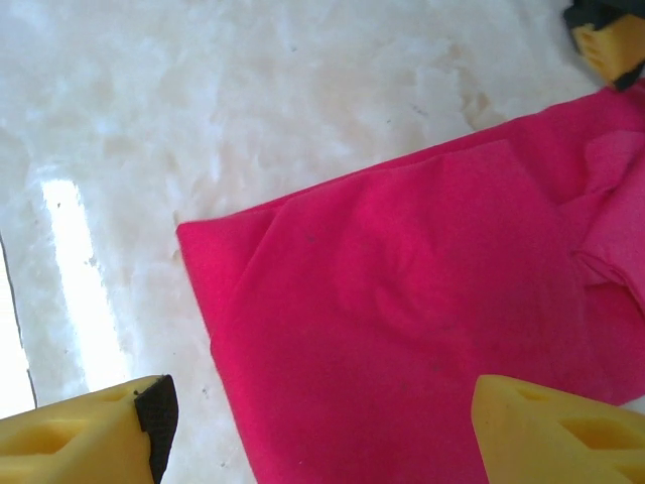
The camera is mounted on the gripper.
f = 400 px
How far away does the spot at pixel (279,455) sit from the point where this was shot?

approximately 0.178 meters

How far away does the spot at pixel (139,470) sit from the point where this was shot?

approximately 0.078 meters

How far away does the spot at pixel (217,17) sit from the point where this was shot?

approximately 0.231 meters

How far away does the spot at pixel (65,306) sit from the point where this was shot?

approximately 0.192 meters

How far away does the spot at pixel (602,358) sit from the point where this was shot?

approximately 0.205 meters

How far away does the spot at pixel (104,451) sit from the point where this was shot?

approximately 0.066 meters

